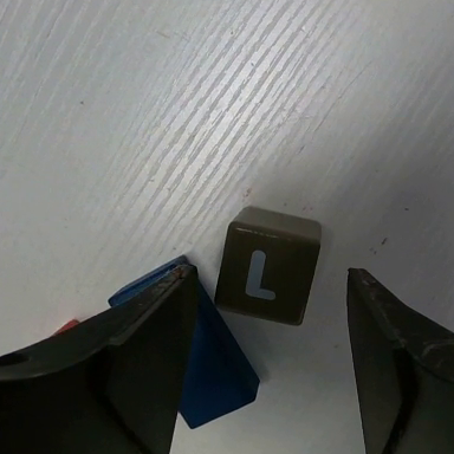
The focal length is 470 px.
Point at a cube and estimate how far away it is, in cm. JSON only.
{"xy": [270, 255], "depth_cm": 14.3}
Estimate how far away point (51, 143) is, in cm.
17.1
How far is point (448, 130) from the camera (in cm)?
15.9
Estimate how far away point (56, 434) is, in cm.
6.0
